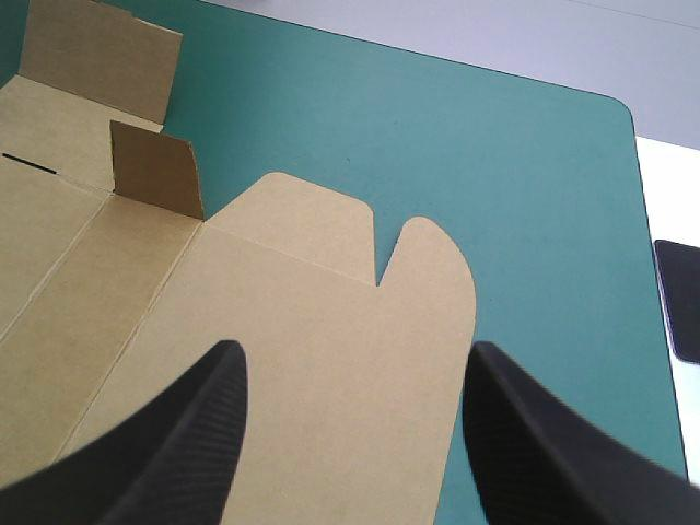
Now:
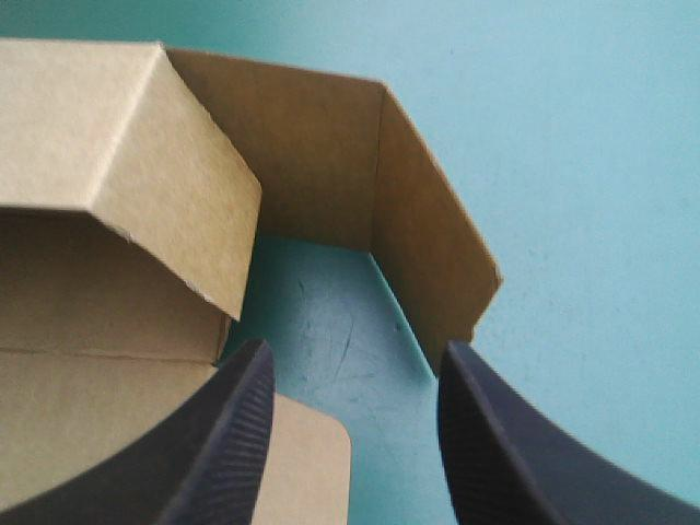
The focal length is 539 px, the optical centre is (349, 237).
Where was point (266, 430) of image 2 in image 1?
on the gripper
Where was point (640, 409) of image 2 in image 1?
hidden
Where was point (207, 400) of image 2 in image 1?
on the gripper
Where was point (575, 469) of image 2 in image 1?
on the gripper
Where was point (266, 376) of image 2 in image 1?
on the gripper
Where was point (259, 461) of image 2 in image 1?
on the gripper
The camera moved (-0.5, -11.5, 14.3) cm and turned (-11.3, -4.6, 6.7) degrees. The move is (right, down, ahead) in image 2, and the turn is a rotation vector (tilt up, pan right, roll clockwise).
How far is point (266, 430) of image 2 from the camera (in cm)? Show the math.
Match in image 1: it moves with the camera, so can't triangulate
Depth by eye: about 11.3 cm
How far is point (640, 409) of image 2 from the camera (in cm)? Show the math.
Match in image 1: hidden, so can't triangulate
Depth by eye: about 36.5 cm
